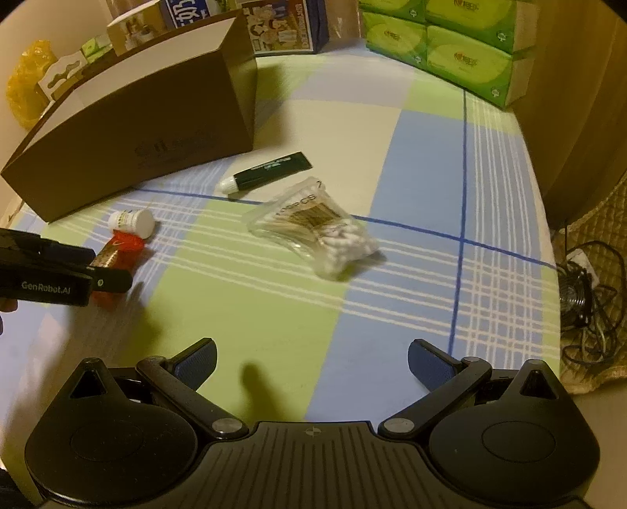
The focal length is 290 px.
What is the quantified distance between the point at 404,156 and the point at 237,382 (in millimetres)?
234

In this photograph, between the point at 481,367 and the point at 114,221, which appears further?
the point at 114,221

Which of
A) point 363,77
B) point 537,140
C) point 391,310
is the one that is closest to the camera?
point 391,310

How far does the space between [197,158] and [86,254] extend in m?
0.151

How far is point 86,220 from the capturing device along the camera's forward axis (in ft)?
0.904

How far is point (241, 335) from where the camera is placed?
0.609 ft

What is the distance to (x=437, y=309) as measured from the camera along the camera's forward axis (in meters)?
0.178

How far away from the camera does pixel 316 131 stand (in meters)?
0.281

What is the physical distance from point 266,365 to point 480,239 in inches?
7.04

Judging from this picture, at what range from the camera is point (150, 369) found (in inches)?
3.16

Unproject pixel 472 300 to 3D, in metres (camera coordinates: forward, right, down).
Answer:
(0.177, 0.107, 0.020)

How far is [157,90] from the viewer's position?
0.633ft

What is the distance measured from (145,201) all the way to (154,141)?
0.065 metres

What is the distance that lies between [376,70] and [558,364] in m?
0.418

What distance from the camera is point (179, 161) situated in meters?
0.269

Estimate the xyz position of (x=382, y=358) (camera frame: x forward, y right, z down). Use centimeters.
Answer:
(16.8, 4.1, 5.3)

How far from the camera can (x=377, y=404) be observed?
155mm

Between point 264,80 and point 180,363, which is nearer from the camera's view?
point 180,363

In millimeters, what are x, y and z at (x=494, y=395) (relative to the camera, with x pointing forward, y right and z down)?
(78, 60, 42)

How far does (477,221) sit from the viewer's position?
20.5 cm

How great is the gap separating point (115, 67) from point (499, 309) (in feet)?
1.979

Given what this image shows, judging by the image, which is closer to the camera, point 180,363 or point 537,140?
point 180,363

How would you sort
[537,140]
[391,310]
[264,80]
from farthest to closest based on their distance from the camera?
1. [537,140]
2. [264,80]
3. [391,310]
